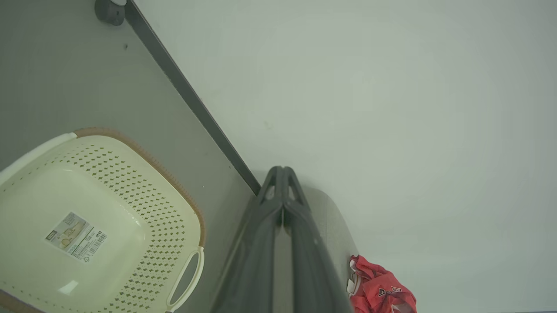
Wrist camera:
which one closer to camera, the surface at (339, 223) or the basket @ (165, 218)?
It looks like the basket @ (165, 218) is nearer.
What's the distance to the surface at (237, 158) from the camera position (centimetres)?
Depth: 77.2 centimetres.
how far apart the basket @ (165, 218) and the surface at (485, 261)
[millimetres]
It comes to 1349 millimetres.
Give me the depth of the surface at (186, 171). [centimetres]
62.9 centimetres, roughly.
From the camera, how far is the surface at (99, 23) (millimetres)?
Roughly 477 millimetres from the viewpoint.
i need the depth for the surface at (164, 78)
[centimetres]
The surface at (164, 78) sits about 60.9 centimetres away.
